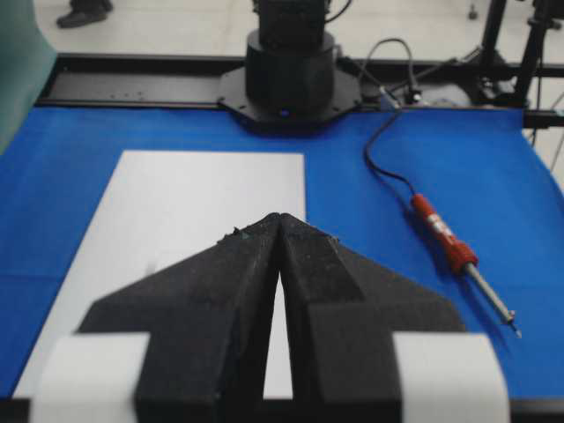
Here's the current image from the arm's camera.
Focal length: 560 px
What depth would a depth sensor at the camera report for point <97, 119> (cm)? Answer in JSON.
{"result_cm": 73.3}
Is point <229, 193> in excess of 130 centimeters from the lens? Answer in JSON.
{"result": false}
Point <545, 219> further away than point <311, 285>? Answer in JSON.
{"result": true}
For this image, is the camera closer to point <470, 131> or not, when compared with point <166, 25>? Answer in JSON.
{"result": true}
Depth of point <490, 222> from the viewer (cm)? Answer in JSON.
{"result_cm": 55.3}
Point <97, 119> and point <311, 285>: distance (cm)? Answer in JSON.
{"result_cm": 69.6}
